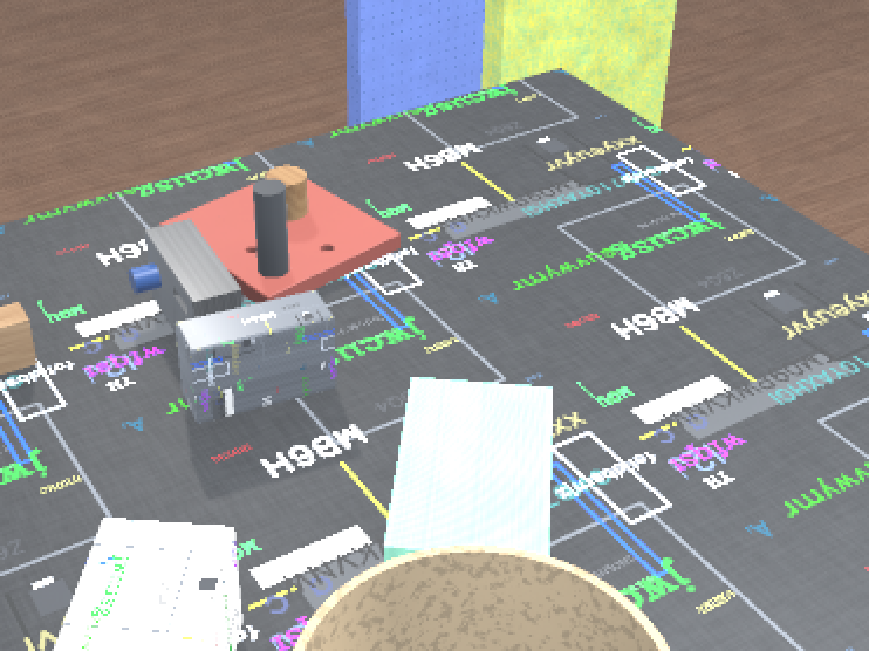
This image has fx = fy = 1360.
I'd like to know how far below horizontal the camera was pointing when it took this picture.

36°

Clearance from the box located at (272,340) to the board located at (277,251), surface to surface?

4.2 cm

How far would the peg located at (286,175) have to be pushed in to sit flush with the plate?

2.0 cm

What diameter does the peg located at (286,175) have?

2.0 cm

